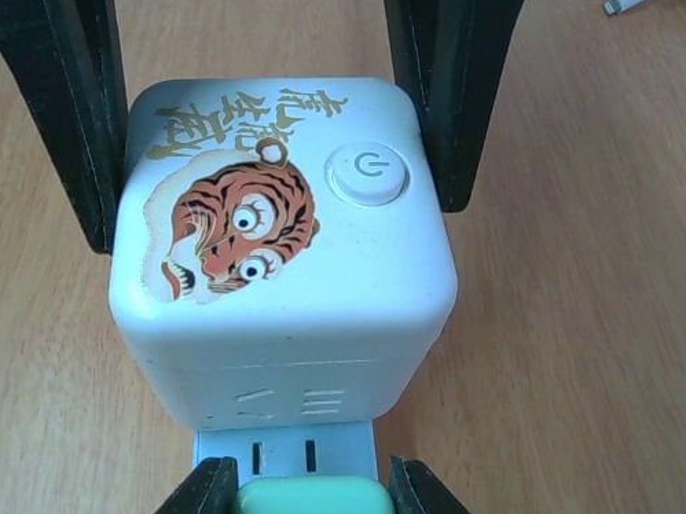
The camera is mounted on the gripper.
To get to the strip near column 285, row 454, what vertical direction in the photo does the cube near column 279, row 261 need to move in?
down
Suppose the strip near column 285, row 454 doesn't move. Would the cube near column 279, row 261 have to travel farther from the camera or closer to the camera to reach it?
farther
